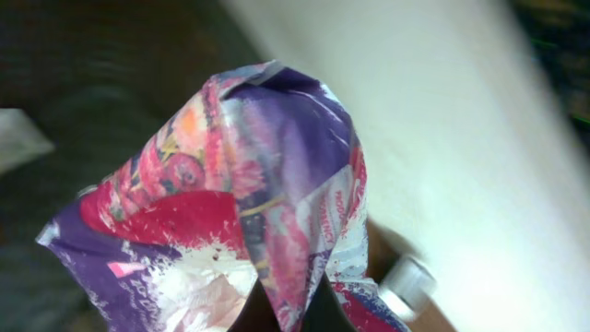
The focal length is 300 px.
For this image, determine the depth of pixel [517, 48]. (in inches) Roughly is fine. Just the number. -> 14
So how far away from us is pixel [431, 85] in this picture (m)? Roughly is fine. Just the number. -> 0.44
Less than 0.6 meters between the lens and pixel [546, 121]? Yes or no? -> yes
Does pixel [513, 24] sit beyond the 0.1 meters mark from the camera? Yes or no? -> yes
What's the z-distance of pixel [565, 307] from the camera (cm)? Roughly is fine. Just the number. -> 56
